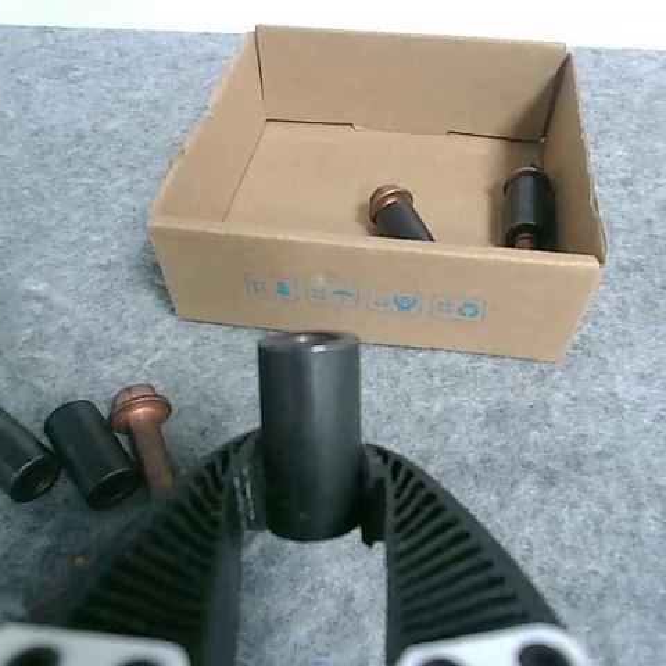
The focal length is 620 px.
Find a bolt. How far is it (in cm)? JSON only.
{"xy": [142, 423], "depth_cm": 20.5}
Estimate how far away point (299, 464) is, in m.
0.117
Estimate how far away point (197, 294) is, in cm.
23.5
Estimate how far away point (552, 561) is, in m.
0.186
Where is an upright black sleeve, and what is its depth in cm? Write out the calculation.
Location: (308, 423)
Endpoints: (261, 438), (361, 435)
Apparent span = sqrt((361 - 261)^2 + (438 - 435)^2) = 100 px
Physical span ≈ 1.9 cm
Depth = focal length * physical span / apparent span = 620 * 1.9 / 100 = 11.8 cm
